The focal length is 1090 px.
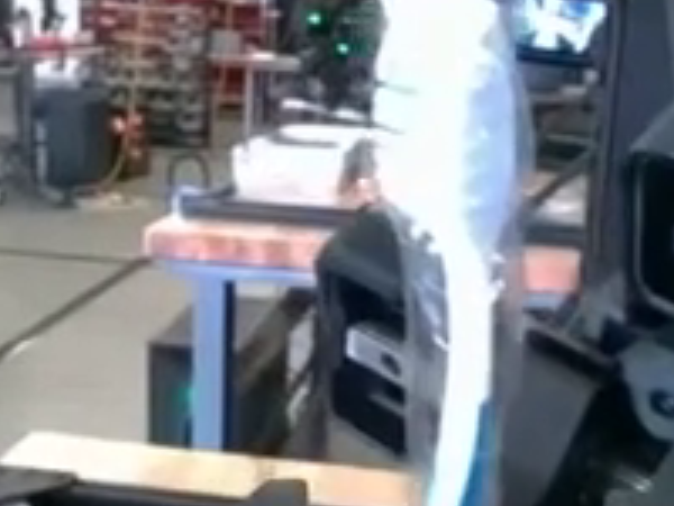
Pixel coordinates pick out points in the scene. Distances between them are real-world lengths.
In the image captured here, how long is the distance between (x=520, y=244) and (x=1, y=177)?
20.125ft

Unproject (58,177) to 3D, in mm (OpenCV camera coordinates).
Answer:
(-1466, -389, 5867)

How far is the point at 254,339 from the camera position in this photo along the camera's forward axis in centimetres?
208.9

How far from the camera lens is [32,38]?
18.566 feet

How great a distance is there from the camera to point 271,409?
7.558 ft

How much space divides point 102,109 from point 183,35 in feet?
1.887

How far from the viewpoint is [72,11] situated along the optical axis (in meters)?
5.640

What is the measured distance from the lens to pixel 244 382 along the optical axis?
1961 mm

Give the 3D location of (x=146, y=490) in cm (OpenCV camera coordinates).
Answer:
(-12.5, 15.6, 70.7)

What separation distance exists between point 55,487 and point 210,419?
109.4 cm

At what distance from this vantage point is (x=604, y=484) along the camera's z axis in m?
0.235

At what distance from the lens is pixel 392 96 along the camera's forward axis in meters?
0.154

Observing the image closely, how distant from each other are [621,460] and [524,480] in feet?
0.099

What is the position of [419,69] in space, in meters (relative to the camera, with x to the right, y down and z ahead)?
(0.011, -0.024, 0.151)

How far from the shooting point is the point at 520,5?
6.19 inches

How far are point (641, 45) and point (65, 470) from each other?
45.0 cm

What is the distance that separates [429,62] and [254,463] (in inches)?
26.82

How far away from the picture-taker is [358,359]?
28.5 centimetres
